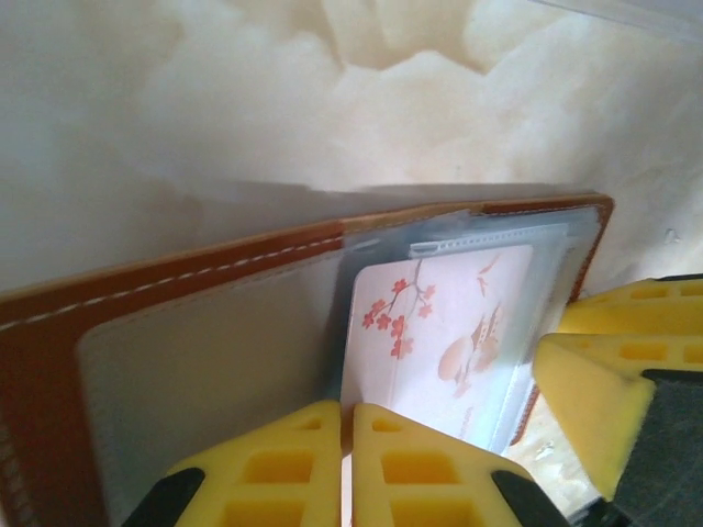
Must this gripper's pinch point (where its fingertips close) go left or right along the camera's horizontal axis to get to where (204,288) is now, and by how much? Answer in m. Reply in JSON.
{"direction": "left", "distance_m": 0.025}

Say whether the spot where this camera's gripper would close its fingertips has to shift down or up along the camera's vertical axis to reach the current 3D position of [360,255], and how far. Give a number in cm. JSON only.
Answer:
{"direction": "up", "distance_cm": 3.7}

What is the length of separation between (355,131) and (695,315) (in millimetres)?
115

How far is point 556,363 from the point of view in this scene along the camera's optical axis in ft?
0.402

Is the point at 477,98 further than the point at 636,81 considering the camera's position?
No

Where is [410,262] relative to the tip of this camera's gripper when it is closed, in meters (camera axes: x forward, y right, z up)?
(0.003, 0.014, 0.035)

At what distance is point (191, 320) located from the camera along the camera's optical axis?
0.078 m

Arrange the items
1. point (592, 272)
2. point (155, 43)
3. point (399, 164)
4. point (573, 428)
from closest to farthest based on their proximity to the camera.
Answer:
point (155, 43) < point (399, 164) < point (573, 428) < point (592, 272)

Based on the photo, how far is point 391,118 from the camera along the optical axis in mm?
84

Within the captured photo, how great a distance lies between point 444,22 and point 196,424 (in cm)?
9.3

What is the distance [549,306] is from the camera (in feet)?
0.459

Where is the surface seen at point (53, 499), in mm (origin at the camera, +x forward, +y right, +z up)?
(73, -50, -40)

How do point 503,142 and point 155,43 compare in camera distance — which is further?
point 503,142

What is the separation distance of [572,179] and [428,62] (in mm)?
65

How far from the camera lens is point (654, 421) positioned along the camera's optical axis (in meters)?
0.095

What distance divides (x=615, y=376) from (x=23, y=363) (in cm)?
11.8

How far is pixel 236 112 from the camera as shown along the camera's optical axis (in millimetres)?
69

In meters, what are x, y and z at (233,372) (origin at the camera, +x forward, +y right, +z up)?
(0.088, -0.023, -0.022)

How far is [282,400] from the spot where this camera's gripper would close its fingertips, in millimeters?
16

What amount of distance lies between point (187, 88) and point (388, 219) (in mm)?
47

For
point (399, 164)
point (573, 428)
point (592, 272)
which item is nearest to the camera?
point (399, 164)

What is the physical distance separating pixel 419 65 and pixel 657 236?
14.2 centimetres

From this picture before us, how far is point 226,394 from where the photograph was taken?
0.090 m

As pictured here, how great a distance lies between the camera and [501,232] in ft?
0.366

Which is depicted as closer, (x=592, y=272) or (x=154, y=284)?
(x=154, y=284)

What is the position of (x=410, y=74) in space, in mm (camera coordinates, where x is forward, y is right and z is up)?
(82, 13, 37)

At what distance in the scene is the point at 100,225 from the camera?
0.218 ft
